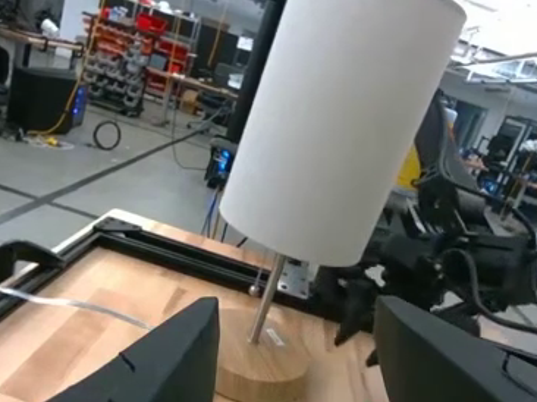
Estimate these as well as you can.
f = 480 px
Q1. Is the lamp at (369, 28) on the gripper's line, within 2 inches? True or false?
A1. false

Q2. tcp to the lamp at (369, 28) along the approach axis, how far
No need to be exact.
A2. 10 inches

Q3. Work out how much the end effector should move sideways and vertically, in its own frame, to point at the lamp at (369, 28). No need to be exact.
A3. 2 inches to the right, then 3 inches up

